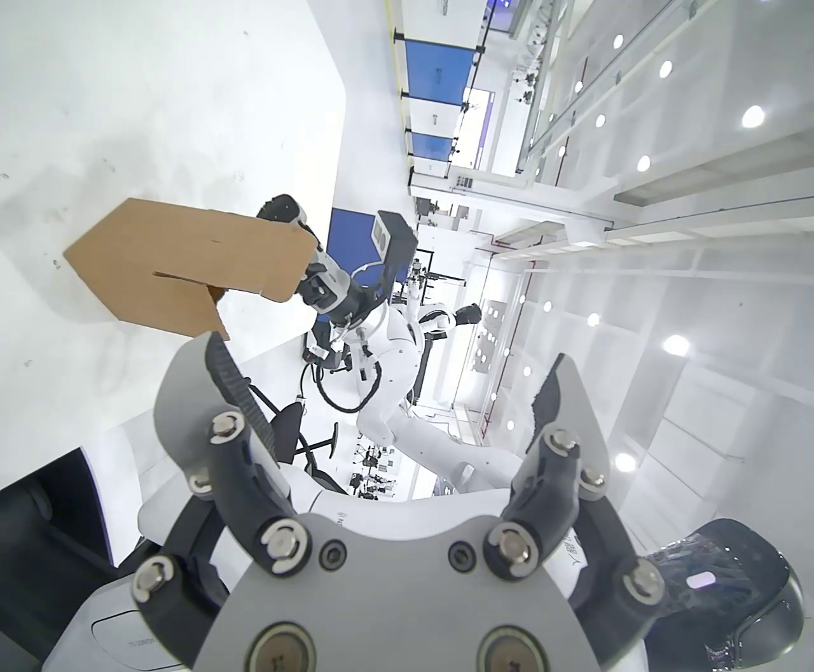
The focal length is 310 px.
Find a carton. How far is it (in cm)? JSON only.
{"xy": [191, 266], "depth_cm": 22.0}
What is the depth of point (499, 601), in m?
0.05
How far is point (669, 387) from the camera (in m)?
3.94
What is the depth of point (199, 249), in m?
0.23
